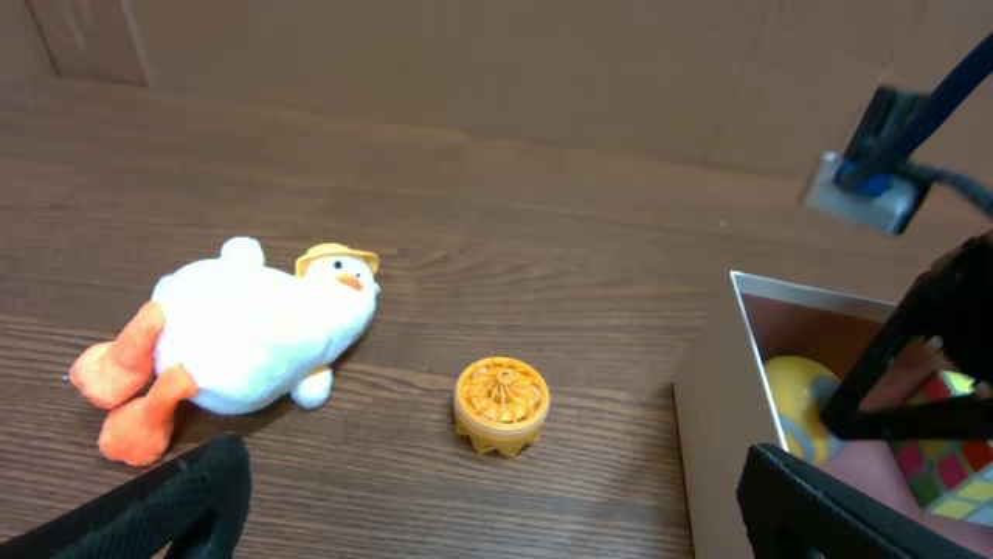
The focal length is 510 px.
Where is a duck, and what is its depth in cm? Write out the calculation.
Location: (242, 328)
Opposite edges: (204, 259), (255, 411)
Span in pixels = √((255 - 204)² + (411 - 259)²) = 160 px
True span ≈ 8.0 cm
Depth = focal length × true span / span in pixels = 510 × 8.0 / 160 = 25.5 cm
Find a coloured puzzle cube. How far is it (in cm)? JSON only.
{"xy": [947, 466], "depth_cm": 26.1}
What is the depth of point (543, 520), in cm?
24.5
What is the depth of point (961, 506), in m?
0.26
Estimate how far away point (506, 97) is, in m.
0.56
